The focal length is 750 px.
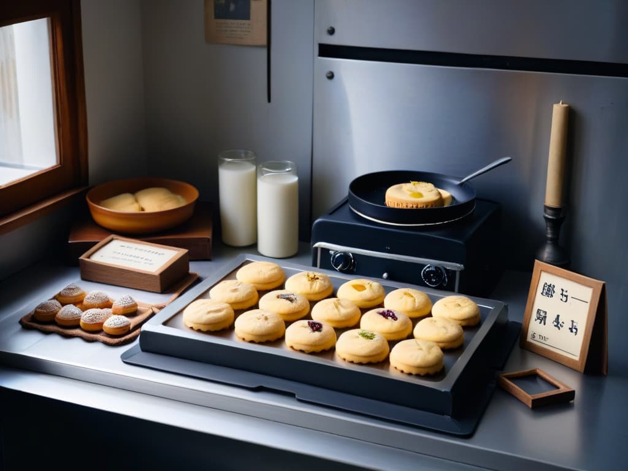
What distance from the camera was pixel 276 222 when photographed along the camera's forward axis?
190 centimetres

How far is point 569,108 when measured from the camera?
173 centimetres

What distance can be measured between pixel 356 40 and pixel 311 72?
0.15 metres

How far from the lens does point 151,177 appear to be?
2133 mm

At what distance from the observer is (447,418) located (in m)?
1.24

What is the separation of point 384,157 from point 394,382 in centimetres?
84

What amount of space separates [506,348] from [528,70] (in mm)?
701

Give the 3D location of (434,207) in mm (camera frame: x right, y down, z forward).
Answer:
(265, -61, 1642)

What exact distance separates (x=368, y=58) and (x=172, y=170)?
0.68 metres

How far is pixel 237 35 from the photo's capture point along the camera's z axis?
2.01 meters

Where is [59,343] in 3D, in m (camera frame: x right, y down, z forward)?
(-0.51, 0.22, 1.50)

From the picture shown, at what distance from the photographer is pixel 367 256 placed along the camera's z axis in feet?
5.49

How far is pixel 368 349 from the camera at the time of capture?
1.30 metres

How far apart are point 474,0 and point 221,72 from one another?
0.71 m

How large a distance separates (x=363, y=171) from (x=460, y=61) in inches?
15.0

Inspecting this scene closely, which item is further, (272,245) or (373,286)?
(272,245)

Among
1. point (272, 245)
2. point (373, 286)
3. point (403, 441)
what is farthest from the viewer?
point (272, 245)

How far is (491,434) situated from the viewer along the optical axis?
4.06 ft

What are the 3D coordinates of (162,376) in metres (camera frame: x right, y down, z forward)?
(-0.28, 0.26, 1.38)

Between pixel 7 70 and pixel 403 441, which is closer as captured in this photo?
pixel 403 441

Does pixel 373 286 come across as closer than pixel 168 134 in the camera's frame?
Yes

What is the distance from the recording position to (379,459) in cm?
124

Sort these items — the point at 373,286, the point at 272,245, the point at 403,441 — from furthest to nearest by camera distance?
the point at 272,245
the point at 373,286
the point at 403,441
